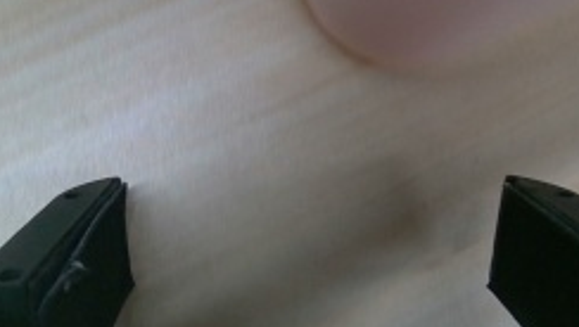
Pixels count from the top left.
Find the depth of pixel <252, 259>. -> 10.9 centimeters
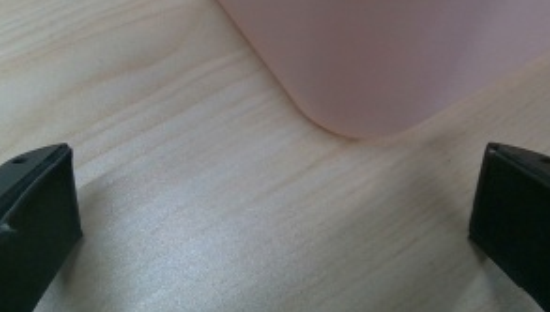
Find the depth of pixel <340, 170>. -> 10.7 centimeters
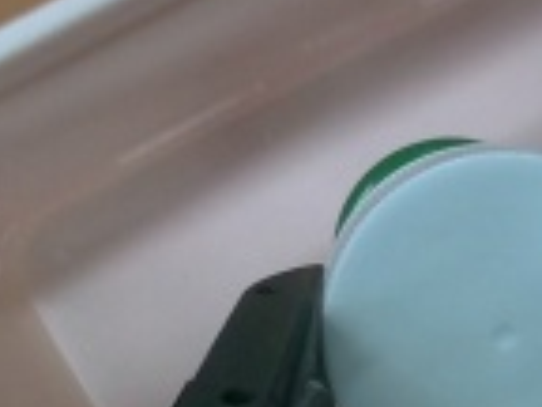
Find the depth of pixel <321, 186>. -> 21.6 centimeters
